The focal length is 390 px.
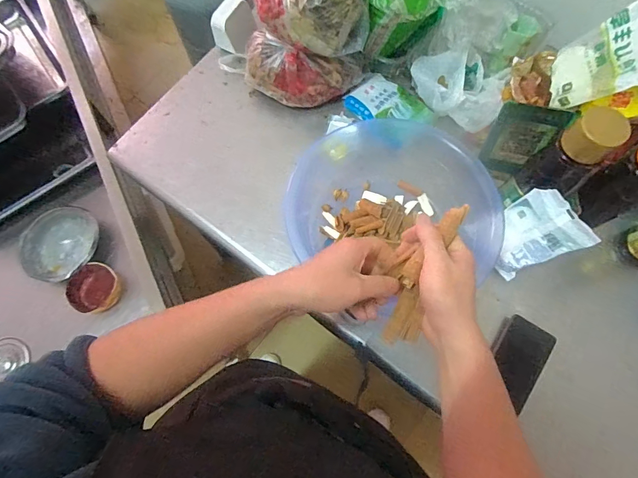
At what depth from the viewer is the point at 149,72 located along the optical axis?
1.493 meters

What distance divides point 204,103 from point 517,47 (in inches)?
22.65

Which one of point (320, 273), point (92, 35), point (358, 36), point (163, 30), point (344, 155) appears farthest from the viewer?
point (163, 30)

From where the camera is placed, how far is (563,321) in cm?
70.6

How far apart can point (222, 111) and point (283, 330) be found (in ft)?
2.540

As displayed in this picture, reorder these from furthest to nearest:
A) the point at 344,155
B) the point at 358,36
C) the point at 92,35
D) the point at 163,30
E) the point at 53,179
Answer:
the point at 163,30
the point at 92,35
the point at 53,179
the point at 344,155
the point at 358,36

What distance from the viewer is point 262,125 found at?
0.735 meters

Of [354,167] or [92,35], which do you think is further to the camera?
[92,35]

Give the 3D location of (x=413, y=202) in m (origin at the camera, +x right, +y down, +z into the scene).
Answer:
(0.161, -0.063, 0.676)

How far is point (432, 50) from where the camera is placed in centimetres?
72.6

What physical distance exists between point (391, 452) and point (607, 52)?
672 millimetres

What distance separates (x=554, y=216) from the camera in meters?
0.567

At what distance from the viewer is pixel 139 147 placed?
72.6cm

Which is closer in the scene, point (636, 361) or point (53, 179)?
point (636, 361)

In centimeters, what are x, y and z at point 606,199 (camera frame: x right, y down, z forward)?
(42.5, -5.9, 58.9)

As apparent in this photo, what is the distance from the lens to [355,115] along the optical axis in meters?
0.738

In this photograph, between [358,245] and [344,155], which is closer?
[358,245]

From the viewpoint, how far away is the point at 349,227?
646 millimetres

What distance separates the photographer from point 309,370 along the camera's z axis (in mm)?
1282

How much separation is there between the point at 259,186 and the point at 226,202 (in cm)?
6.9

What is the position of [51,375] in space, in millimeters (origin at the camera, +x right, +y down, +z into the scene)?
(-222, 113, 321)

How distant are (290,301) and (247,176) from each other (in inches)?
17.01

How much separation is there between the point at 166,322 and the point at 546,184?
53.0 cm
